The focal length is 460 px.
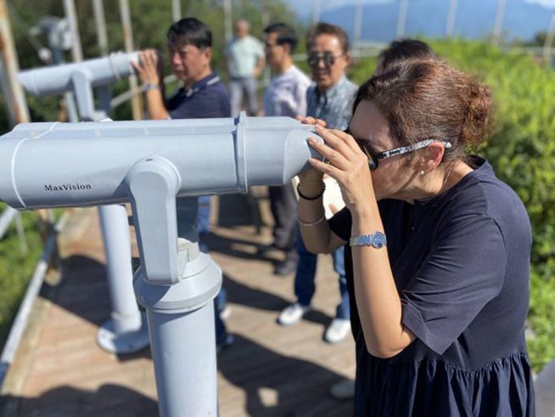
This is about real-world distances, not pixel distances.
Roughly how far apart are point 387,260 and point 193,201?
1.88ft

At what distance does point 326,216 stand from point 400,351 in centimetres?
49

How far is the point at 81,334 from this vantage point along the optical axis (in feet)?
9.19

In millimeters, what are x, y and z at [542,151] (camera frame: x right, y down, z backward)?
(2162, -463, -3732)

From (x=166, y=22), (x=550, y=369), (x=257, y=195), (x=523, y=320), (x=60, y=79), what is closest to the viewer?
(x=523, y=320)

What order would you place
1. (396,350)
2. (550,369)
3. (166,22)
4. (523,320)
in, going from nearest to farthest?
(396,350) < (523,320) < (550,369) < (166,22)

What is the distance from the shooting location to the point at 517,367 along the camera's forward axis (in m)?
1.31

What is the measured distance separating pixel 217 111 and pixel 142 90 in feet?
1.34

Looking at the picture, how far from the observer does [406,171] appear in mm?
1163

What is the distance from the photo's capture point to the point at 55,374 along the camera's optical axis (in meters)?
2.47

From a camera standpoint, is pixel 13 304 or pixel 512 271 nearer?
pixel 512 271

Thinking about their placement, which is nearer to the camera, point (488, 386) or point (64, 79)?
point (488, 386)

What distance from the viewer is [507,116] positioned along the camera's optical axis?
401 cm

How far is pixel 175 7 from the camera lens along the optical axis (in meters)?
8.23

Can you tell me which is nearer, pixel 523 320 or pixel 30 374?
pixel 523 320

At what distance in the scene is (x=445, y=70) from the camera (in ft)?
3.80

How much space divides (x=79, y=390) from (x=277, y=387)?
1025mm

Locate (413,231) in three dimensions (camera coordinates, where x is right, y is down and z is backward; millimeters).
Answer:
(383, 64, -1286)

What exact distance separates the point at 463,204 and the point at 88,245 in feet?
11.3

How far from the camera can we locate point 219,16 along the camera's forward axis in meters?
13.0

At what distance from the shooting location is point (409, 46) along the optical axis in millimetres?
2178

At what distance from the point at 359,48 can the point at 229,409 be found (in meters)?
10.8

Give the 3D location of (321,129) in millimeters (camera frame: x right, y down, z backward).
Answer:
(101, -183, -1062)
